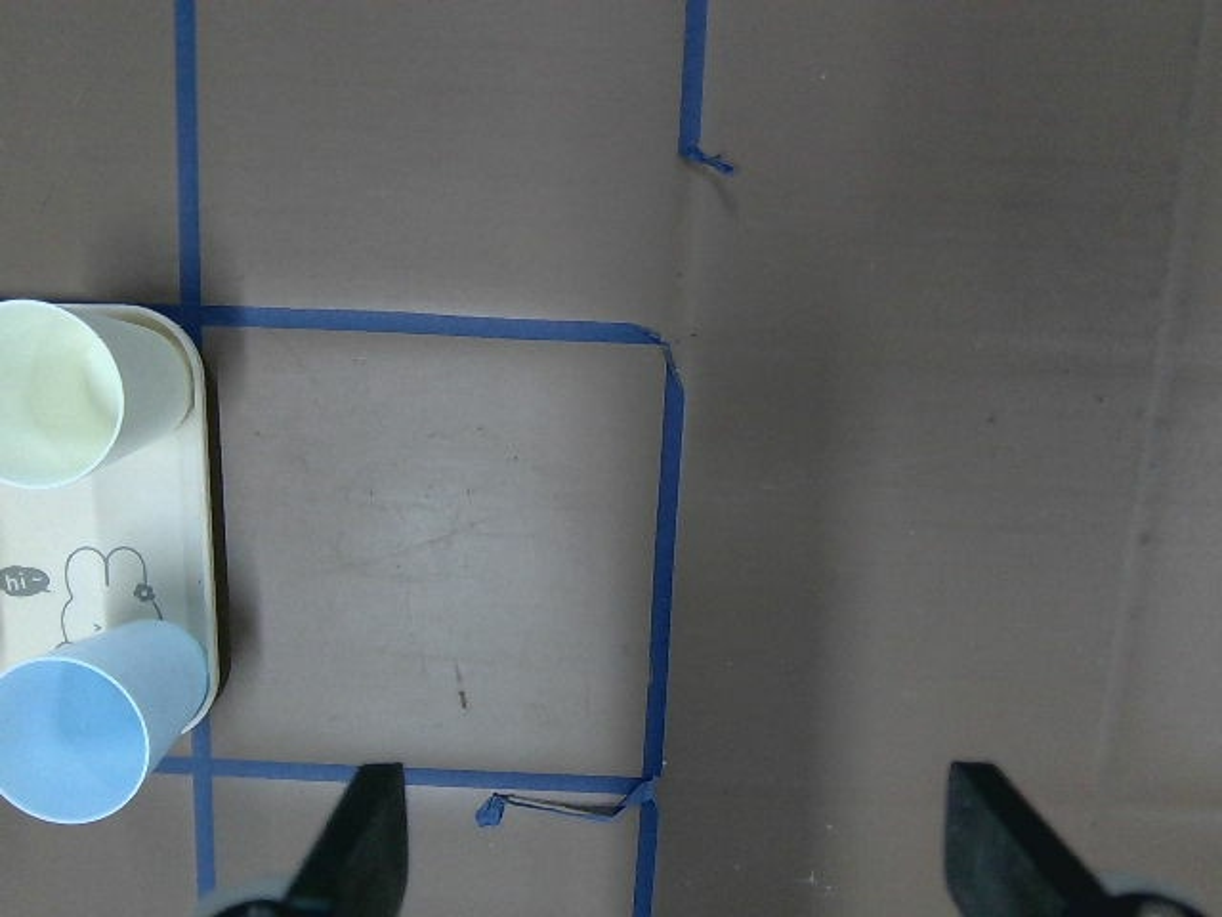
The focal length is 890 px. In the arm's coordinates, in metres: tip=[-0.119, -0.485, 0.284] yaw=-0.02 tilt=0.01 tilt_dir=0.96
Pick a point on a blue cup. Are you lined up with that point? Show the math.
Blue cup: at (86, 738)
Going straight down, the gripper lands at: (642, 514)
Offset right in the image ~ -0.275 m
Offset up in the image ~ -0.099 m
Image right, in the arm's axes = (cos(yaw), sin(yaw)) = (cos(-0.02), sin(-0.02)) = (1.000, -0.020)
Image up, in the arm's axes = (-sin(yaw), cos(yaw)) = (0.020, 1.000)
Move = offset right * image right + offset up * image up = -0.275 * (1.000, -0.020) + (-0.099) * (0.020, 1.000) = (-0.277, -0.093) m
Goal = tip + move = (-0.119, -0.485) + (-0.277, -0.093) = (-0.396, -0.578) m
Distance to move = sqrt((-0.277)**2 + (-0.093)**2) = 0.292 m
Lined up (within 0.02 m)? 0.292 >= 0.02, so no
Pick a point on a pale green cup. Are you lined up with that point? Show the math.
Pale green cup: at (67, 392)
Going straight down, the gripper lands at: (642, 514)
Offset right in the image ~ -0.286 m
Offset up in the image ~ 0.069 m
Image right, in the arm's axes = (cos(yaw), sin(yaw)) = (cos(-0.02), sin(-0.02)) = (1.000, -0.020)
Image up, in the arm's axes = (-sin(yaw), cos(yaw)) = (0.020, 1.000)
Move = offset right * image right + offset up * image up = -0.286 * (1.000, -0.020) + 0.069 * (0.020, 1.000) = (-0.285, 0.075) m
Goal = tip + move = (-0.119, -0.485) + (-0.285, 0.075) = (-0.404, -0.410) m
Distance to move = sqrt((-0.285)**2 + 0.075**2) = 0.295 m
Lined up (within 0.02 m)? 0.295 >= 0.02, so no
